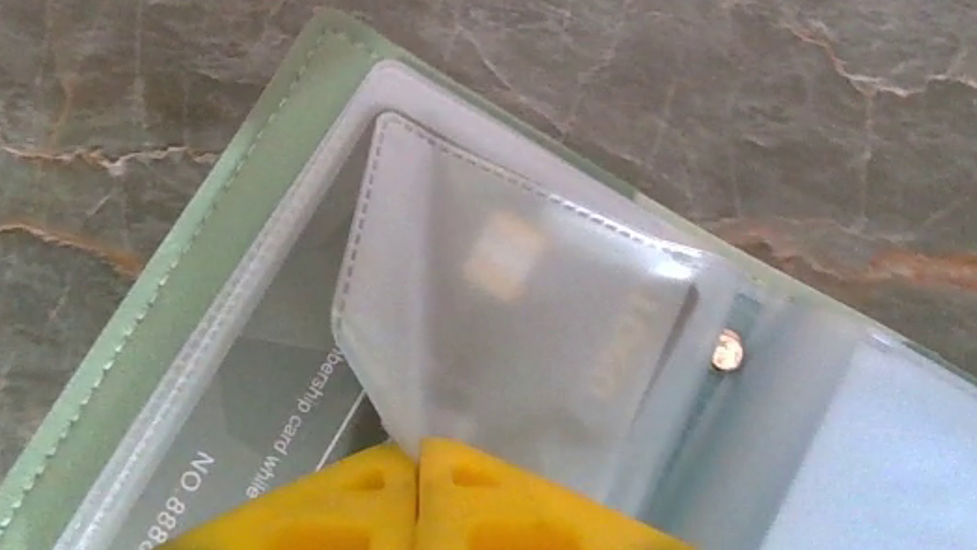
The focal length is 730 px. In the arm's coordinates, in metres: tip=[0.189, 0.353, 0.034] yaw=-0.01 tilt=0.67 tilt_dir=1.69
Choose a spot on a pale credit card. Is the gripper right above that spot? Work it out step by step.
Pale credit card: pixel (554, 306)
Going straight down, the gripper lands at: (435, 460)
Gap right in the picture ~ 0.018 m
Gap up in the picture ~ 0.022 m
Picture right, in the arm's axes = (cos(yaw), sin(yaw)) = (cos(-0.01), sin(-0.01)) = (1.000, -0.010)
Picture up, in the arm's axes = (-sin(yaw), cos(yaw)) = (0.010, 1.000)
Move = gap right * picture right + gap up * picture up = 0.018 * (1.000, -0.010) + 0.022 * (0.010, 1.000) = (0.018, 0.022) m
Goal = tip + move = (0.189, 0.353) + (0.018, 0.022) = (0.207, 0.375) m
Length of the move = sqrt(0.018**2 + 0.022**2) = 0.028 m
Lined up (within 0.02 m)? 0.028 >= 0.02, so no
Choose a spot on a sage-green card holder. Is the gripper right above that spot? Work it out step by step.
Sage-green card holder: pixel (99, 379)
Going straight down, the gripper lands at: (435, 460)
Gap right in the picture ~ -0.053 m
Gap up in the picture ~ 0.011 m
Picture right, in the arm's axes = (cos(yaw), sin(yaw)) = (cos(-0.01), sin(-0.01)) = (1.000, -0.010)
Picture up, in the arm's axes = (-sin(yaw), cos(yaw)) = (0.010, 1.000)
Move = gap right * picture right + gap up * picture up = -0.053 * (1.000, -0.010) + 0.011 * (0.010, 1.000) = (-0.053, 0.012) m
Goal = tip + move = (0.189, 0.353) + (-0.053, 0.012) = (0.136, 0.365) m
Length of the move = sqrt((-0.053)**2 + 0.012**2) = 0.054 m
Lined up (within 0.02 m)? 0.054 >= 0.02, so no
